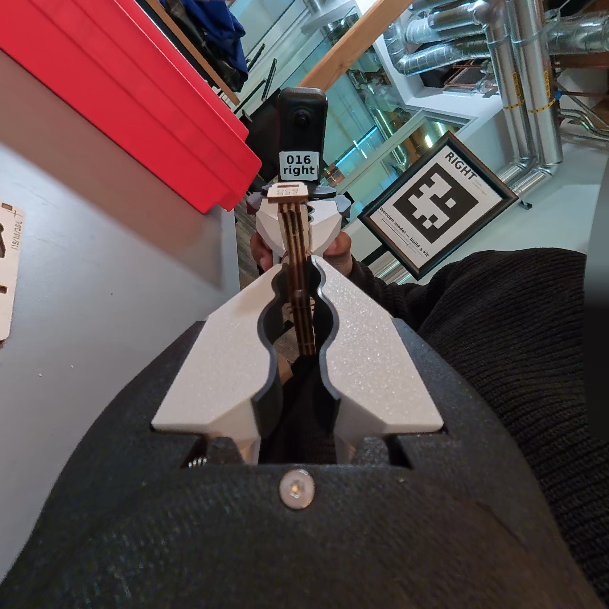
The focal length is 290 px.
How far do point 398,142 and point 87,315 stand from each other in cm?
419.0

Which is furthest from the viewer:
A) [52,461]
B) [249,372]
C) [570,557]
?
[52,461]

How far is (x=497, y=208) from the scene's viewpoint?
731 millimetres

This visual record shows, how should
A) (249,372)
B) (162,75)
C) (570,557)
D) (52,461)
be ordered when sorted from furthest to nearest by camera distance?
(162,75) → (52,461) → (249,372) → (570,557)

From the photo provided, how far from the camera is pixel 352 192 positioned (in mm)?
4134

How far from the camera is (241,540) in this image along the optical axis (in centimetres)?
4.6

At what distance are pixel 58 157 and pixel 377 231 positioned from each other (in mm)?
720

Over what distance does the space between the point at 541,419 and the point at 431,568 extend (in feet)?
0.708

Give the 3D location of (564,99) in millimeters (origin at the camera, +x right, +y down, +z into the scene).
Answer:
(2240, -1773, 2433)

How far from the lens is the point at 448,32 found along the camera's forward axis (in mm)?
2505

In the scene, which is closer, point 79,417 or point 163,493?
point 163,493

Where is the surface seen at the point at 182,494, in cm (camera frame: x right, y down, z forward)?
(-2.0, 3.2, 5.1)

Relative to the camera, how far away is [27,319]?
5.26 inches

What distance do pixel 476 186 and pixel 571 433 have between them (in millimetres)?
723

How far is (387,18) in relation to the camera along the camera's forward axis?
2191 millimetres

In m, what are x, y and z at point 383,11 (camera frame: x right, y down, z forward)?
(0.622, -2.296, 2.159)

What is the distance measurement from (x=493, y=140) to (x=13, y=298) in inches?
144.26

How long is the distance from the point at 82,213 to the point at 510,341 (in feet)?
1.170

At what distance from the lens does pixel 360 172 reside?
376.4cm

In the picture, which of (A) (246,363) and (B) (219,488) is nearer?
(B) (219,488)

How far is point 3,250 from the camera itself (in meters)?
0.142

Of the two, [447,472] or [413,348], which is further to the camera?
[413,348]

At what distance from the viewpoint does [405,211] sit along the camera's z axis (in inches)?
30.99
